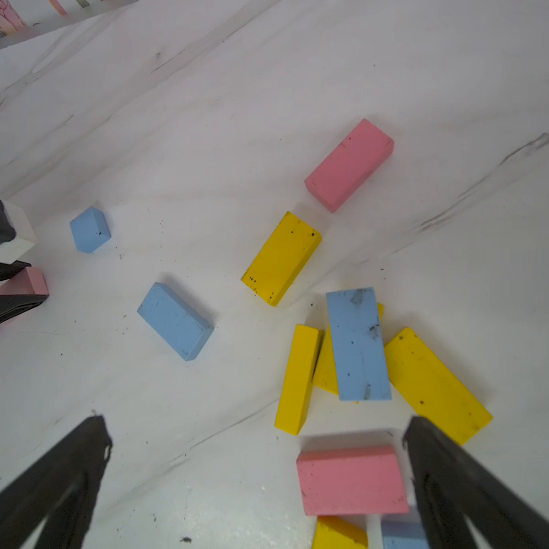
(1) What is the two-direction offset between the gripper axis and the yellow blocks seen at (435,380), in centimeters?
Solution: You'd move 10.6 cm right and 5.0 cm down.
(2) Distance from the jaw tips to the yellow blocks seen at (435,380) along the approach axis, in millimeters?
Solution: About 71 mm.
